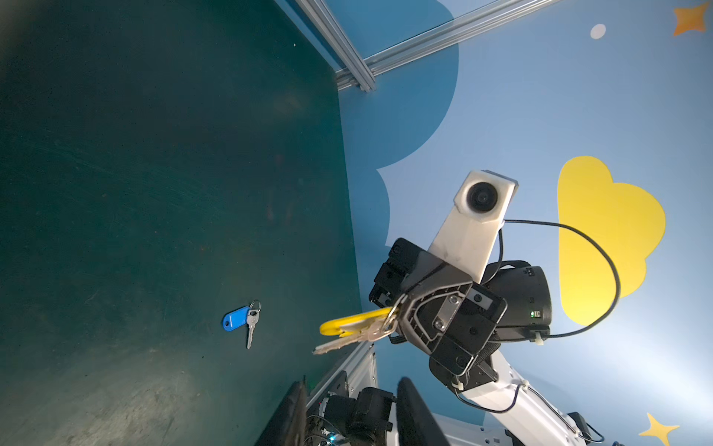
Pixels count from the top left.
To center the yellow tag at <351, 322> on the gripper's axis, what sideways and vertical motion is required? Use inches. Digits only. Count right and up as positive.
[0.1, -0.9]
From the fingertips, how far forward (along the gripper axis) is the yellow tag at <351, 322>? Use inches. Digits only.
2.4
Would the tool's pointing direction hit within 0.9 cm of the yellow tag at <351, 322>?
No
